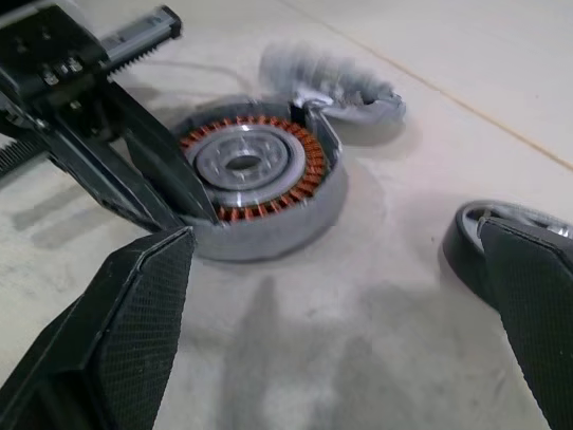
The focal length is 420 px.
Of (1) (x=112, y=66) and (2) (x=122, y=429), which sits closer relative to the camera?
(2) (x=122, y=429)

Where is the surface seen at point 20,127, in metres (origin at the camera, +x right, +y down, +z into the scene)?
(-0.109, -0.036, 0.172)

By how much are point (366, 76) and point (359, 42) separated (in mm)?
121

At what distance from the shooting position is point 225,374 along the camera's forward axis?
15.4cm

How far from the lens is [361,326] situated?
0.550 feet

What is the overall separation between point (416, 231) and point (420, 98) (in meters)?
0.132

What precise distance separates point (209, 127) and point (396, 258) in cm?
11.8

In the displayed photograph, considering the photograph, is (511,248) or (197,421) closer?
(511,248)

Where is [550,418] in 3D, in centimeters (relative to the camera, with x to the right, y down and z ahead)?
(4.7, 3.7, 7.3)

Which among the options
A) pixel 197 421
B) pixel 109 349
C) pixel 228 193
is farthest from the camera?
pixel 228 193

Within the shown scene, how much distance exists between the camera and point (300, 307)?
174mm

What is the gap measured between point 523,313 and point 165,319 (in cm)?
7.2

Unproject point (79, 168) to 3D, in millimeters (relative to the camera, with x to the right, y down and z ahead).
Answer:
(-80, -18, 163)

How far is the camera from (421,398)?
14.7 centimetres

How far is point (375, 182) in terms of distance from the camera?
228 mm

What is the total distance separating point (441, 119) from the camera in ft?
0.908

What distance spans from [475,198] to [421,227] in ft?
0.139

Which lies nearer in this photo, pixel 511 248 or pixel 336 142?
pixel 511 248

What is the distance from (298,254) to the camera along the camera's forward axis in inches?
7.63

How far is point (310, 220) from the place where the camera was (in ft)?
0.631

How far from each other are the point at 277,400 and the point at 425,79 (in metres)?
0.264

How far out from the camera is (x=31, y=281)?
18.1cm

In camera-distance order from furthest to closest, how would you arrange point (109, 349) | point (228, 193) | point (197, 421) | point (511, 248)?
point (228, 193) > point (197, 421) > point (511, 248) > point (109, 349)
